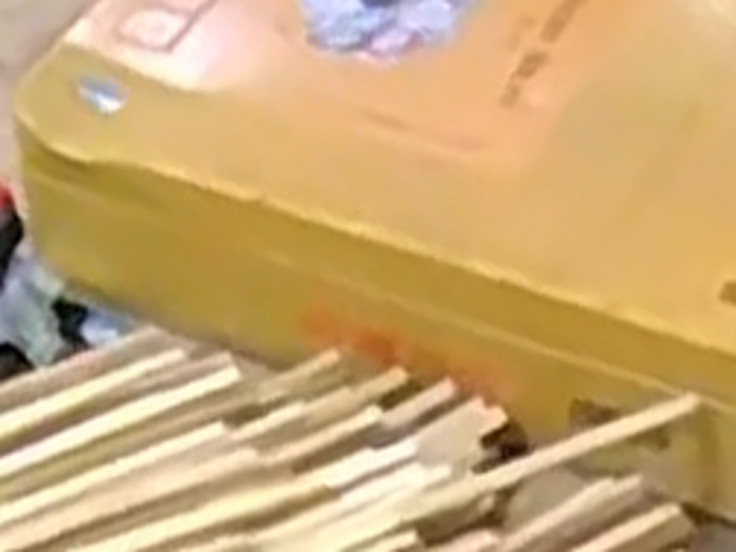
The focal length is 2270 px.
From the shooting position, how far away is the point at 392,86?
38.3 cm

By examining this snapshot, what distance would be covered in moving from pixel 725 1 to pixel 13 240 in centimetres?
13.4

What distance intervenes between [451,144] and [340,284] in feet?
0.096

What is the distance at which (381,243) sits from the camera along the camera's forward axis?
358 millimetres

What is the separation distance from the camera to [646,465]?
1.188ft

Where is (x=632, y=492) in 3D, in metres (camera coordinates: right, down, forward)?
(0.042, 0.034, 0.356)

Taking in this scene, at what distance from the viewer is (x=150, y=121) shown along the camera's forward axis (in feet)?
1.236

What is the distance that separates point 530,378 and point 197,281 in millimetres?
60

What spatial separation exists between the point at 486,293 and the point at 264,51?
0.217 ft

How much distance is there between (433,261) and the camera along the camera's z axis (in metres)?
0.356

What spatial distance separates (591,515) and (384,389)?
0.140ft

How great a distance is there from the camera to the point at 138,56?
0.391 meters

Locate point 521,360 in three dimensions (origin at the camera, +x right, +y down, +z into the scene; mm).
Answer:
(24, 13, 361)

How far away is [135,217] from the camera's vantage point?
1.242 ft

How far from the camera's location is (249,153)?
1.216ft

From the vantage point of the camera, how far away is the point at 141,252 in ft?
1.261

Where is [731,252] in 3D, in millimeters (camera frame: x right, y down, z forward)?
(57, -4, 355)
